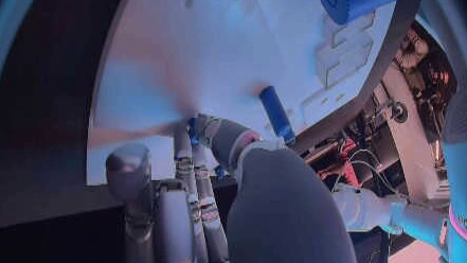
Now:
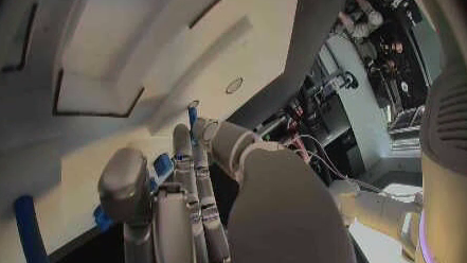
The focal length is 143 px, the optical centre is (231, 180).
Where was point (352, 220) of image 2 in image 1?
[398, 230]
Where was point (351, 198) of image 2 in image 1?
[399, 210]
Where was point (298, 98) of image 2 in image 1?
[356, 122]
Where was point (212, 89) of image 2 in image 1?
[332, 96]
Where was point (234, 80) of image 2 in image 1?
[340, 94]
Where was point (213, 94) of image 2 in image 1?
[330, 99]
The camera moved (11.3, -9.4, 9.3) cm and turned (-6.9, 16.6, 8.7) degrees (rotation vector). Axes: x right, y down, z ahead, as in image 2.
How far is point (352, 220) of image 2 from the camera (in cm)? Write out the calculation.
Same point in image 1: (398, 230)
Lens distortion: too large to triangulate
Depth: about 35.5 cm
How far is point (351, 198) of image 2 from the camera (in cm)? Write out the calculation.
Same point in image 1: (399, 210)
Lens distortion: too large to triangulate
Depth: about 35.5 cm
